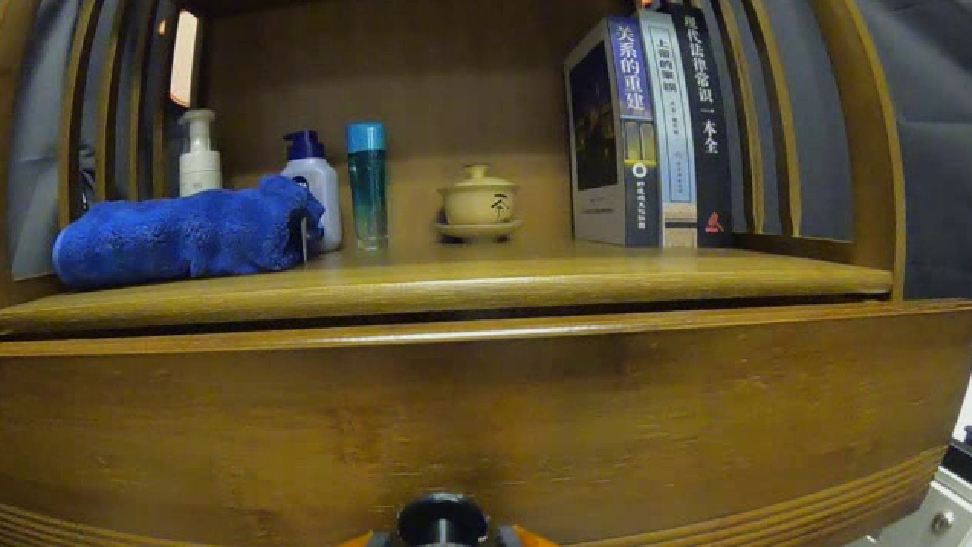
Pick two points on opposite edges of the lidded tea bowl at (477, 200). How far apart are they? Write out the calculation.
True span ≈ 6.7 cm
Edges: (440, 203), (515, 203)
Span in pixels = 515 - 440 = 75 px
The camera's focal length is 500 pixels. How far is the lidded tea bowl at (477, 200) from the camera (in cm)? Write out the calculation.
Distance = focal length · true span / span in pixels = 500 · 6.7 / 75 = 44.7 cm
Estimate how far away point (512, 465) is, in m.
0.142
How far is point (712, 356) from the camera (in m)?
0.135
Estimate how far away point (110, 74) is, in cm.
27.0
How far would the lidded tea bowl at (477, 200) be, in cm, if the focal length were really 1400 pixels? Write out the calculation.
Distance = focal length · true span / span in pixels = 1400 · 6.7 / 75 = 125.1 cm
